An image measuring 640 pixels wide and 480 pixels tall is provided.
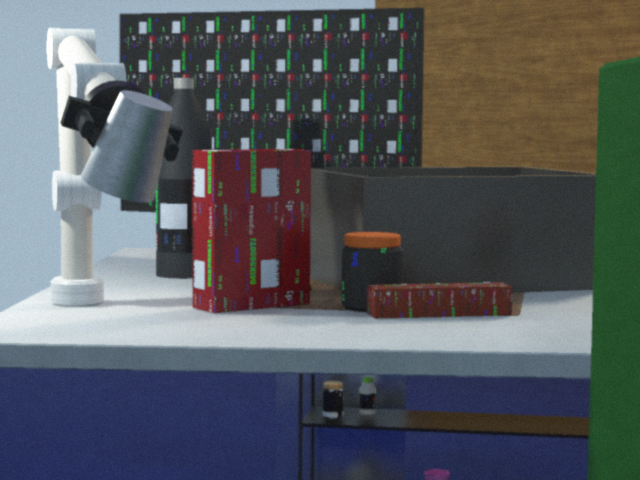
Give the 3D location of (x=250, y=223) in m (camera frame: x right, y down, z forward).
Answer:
(-0.091, -0.022, 1.812)

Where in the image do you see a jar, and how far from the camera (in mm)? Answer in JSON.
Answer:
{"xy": [368, 265], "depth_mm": 1800}

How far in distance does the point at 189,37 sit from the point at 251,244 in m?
0.729

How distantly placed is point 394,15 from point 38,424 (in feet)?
10.914

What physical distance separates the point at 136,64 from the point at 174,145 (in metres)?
1.053

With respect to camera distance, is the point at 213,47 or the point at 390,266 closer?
the point at 390,266

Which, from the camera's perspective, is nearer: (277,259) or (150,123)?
(150,123)

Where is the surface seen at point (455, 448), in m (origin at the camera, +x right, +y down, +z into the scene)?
(0.480, 0.738, 4.893)

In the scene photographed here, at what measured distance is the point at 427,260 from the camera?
196.8 cm

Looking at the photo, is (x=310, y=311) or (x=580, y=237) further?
(x=580, y=237)

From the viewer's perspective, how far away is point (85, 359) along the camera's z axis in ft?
5.111

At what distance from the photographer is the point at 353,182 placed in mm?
1966

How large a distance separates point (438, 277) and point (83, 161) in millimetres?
526

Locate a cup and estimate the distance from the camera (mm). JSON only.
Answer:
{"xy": [130, 148], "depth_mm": 1405}

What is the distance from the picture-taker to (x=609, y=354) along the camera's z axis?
0.933 meters

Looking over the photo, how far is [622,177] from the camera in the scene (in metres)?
0.890

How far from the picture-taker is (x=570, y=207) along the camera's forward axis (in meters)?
2.032

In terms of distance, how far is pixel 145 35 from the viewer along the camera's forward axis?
2466 mm

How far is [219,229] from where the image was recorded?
1.785m
